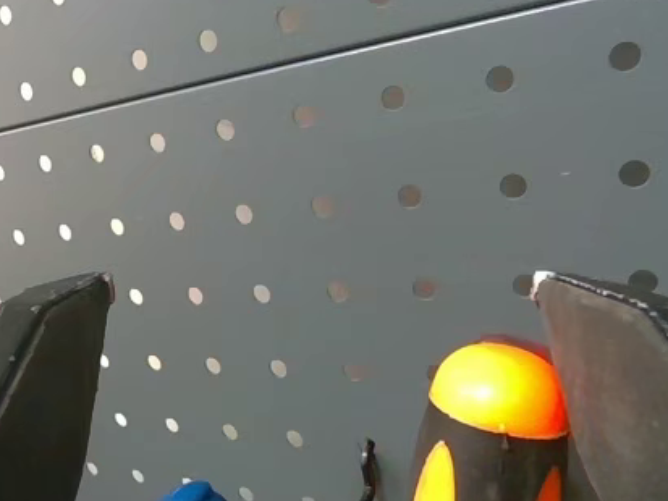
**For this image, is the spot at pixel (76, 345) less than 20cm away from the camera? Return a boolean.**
true

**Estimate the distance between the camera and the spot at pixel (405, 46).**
About 14.7cm.

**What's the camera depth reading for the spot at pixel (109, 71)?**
Its depth is about 18.3cm.

